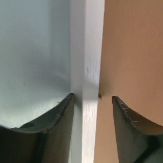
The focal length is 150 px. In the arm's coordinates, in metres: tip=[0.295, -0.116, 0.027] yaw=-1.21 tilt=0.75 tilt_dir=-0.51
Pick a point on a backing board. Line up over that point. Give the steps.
Backing board: at (162, 51)
Going straight down, the gripper lands at: (95, 99)
Offset right in the picture ~ 0.100 m
Offset up in the picture ~ 0.037 m
Picture right, in the arm's axes = (cos(yaw), sin(yaw)) = (cos(-1.21), sin(-1.21)) = (0.353, -0.936)
Picture up, in the arm's axes = (-sin(yaw), cos(yaw)) = (0.936, 0.353)
Move = offset right * picture right + offset up * picture up = 0.100 * (0.353, -0.936) + 0.037 * (0.936, 0.353) = (0.070, -0.081) m
New position = tip + move = (0.295, -0.116) + (0.070, -0.081) = (0.365, -0.197) m
Length of the move = sqrt(0.070**2 + (-0.081)**2) = 0.107 m
Lined up before moving (within 0.02 m)? 0.107 >= 0.02, so no
